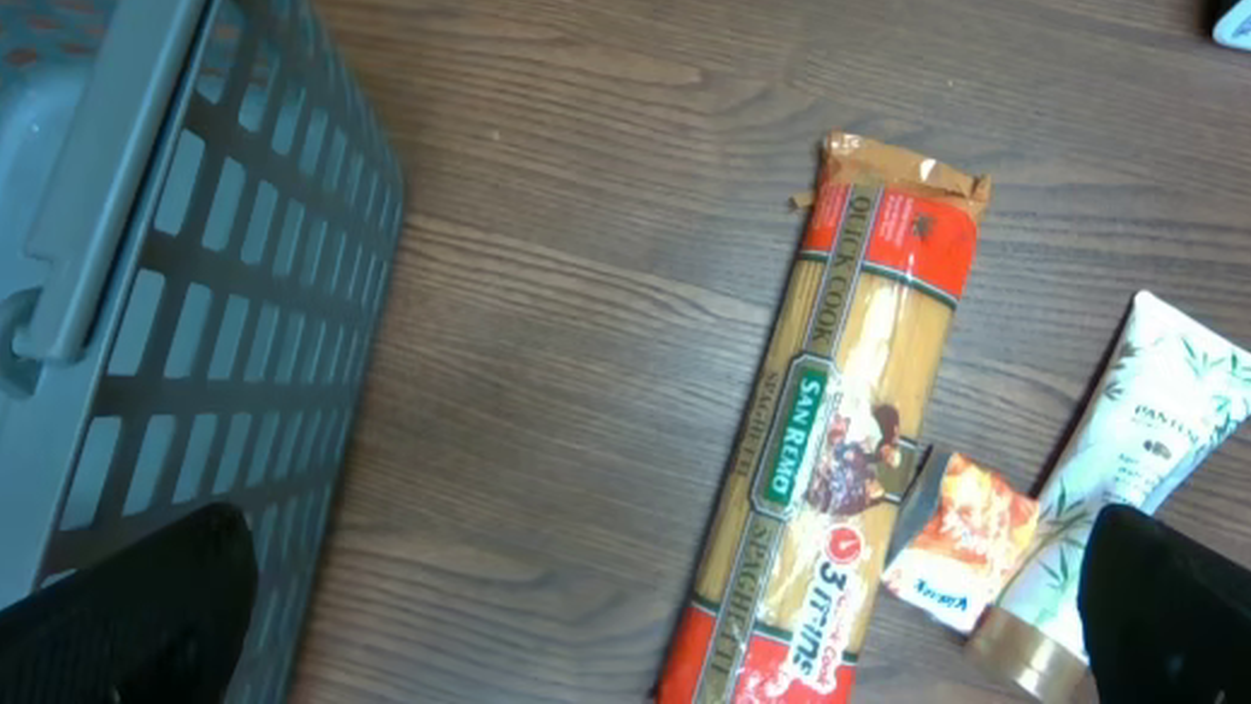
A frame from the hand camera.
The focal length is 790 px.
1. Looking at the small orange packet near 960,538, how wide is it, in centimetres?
5.7 cm
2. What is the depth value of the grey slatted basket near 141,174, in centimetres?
16.0 cm
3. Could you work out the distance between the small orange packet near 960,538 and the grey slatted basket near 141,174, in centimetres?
35.9 cm
